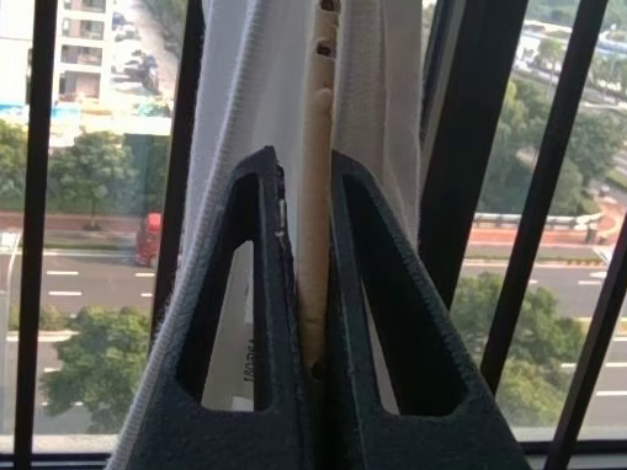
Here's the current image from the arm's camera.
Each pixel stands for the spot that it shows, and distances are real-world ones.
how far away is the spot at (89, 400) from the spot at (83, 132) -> approximately 33.1 cm
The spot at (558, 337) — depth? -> approximately 108.4 cm
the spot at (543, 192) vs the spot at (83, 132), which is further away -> the spot at (543, 192)
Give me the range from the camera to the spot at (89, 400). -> approximately 94.8 cm
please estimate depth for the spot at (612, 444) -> approximately 119.8 cm
